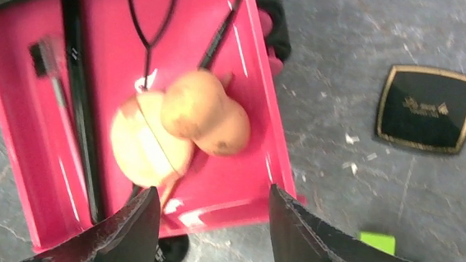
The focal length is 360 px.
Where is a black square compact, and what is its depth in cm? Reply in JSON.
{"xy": [428, 94], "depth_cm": 27.5}
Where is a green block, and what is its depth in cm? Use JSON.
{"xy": [382, 238], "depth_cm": 26.6}
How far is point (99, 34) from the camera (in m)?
0.230
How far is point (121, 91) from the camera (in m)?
0.233
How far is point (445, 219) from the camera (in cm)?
27.7
